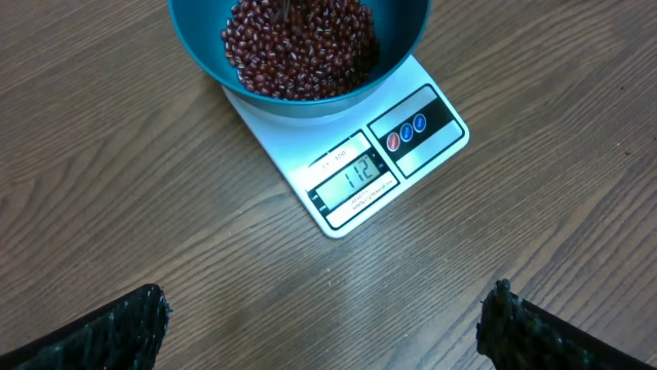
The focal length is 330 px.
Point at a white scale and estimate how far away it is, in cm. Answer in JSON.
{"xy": [352, 157], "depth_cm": 27.3}
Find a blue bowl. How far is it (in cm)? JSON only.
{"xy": [199, 15], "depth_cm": 23.4}
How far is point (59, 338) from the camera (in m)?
0.062
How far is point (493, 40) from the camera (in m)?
0.321
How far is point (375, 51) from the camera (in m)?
0.266
